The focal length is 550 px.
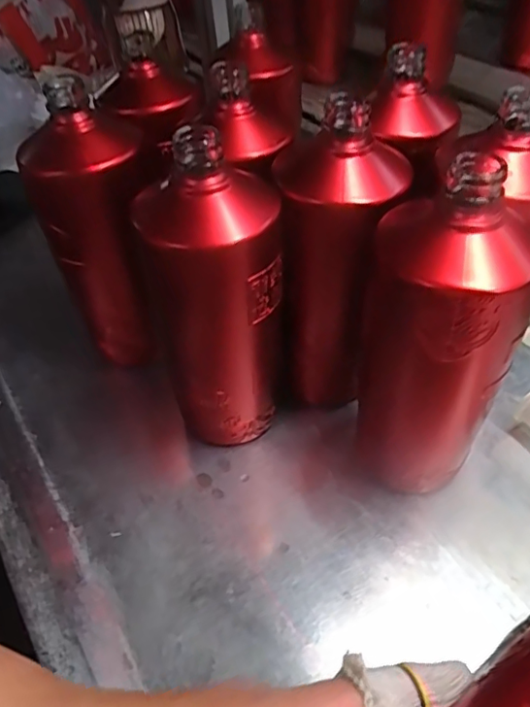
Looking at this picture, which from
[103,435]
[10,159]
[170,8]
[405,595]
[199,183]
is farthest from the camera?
[10,159]

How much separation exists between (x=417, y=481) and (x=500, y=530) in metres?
0.067

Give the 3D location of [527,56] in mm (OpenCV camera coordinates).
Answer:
(414, -467, 861)

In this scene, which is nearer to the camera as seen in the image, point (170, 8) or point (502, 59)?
point (170, 8)

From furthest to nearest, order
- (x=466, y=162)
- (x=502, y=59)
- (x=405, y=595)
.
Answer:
(x=502, y=59), (x=405, y=595), (x=466, y=162)

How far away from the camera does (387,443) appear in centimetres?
36.0

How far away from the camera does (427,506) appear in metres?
0.368

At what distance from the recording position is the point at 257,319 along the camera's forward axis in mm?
324

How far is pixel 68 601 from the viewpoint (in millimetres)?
327

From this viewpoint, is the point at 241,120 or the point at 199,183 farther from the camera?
the point at 241,120

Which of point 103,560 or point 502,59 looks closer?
point 103,560

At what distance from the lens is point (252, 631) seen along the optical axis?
0.317 metres

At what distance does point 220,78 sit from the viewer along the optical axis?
1.229 ft

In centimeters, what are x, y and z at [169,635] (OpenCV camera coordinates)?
(-5.5, 16.3, 31.5)

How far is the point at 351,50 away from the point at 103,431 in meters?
0.746

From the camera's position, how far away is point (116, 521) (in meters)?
0.372

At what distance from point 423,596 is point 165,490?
0.183 metres

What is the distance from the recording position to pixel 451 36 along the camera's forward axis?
2.190ft

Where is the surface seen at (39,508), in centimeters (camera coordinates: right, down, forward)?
(-15.5, 10.6, 37.4)

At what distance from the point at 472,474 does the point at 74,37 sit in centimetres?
105.7

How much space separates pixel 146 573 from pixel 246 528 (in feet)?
0.226

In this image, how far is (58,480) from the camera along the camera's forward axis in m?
0.399

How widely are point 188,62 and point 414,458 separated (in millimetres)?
628
